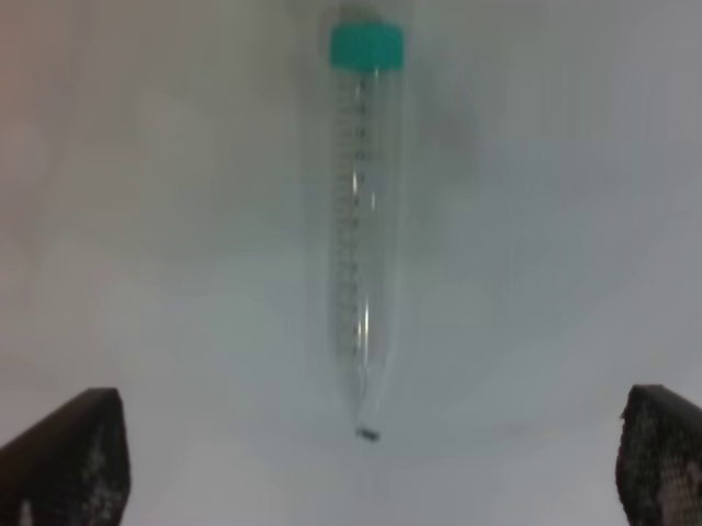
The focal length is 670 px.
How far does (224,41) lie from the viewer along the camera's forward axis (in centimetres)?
19.7

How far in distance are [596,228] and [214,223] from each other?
0.116 m

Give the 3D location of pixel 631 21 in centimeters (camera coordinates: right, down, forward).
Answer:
(8.0, -7.0, 19.5)

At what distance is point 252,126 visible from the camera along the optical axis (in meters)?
0.200

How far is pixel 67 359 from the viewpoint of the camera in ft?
0.687

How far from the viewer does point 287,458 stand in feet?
0.698

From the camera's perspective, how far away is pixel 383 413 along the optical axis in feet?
0.691

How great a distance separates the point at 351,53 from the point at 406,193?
0.044m

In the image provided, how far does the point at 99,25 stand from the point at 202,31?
30 mm

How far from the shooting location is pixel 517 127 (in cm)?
19.9

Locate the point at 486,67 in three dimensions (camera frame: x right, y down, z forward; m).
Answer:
(0.039, -0.058, 0.197)

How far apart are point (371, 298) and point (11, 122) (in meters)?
0.119

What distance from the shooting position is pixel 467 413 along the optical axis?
8.28 inches

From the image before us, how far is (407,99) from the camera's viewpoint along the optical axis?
19.8 cm

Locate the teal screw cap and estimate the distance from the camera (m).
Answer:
(368, 48), 0.196 m
